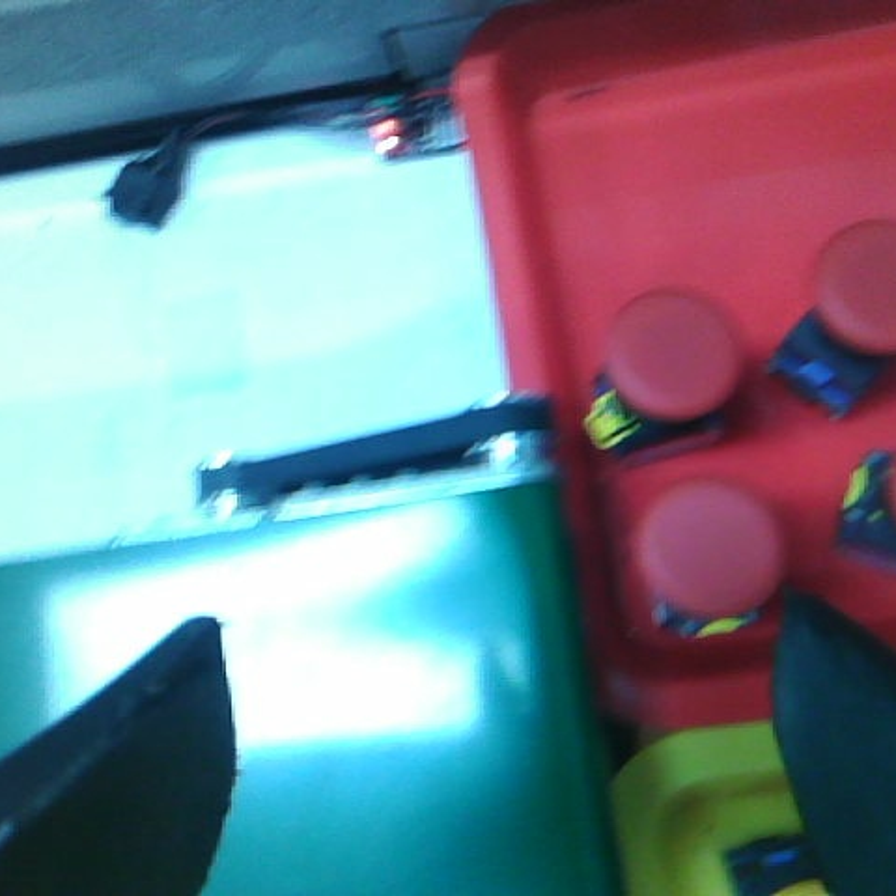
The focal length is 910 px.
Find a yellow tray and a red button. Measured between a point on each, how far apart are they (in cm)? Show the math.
Yellow tray: at (706, 792), depth ≈ 27.3 cm
Red button: at (676, 359), depth ≈ 24.9 cm
Offset across the image ≈ 12.8 cm
Depth offset = 27.3 - 24.9 = 2.4 cm
Distance = √(offset across the image² + depth offset²) = √(12.8² + 2.4²) = 13.0 cm
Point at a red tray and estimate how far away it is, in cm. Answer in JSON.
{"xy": [663, 140], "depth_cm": 35.2}
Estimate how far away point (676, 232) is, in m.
0.342
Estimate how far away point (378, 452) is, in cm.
26.8
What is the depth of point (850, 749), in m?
0.095
